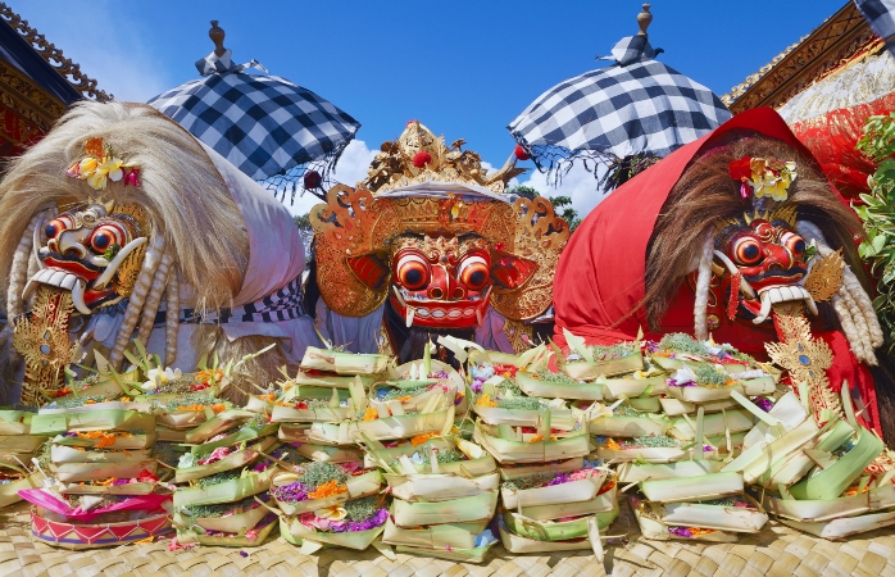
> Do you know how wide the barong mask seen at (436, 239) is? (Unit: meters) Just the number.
0.74
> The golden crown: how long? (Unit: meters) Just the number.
0.48
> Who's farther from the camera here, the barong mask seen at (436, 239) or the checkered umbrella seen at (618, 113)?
checkered umbrella
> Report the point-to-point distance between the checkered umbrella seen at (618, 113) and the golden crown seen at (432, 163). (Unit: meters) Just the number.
1.14
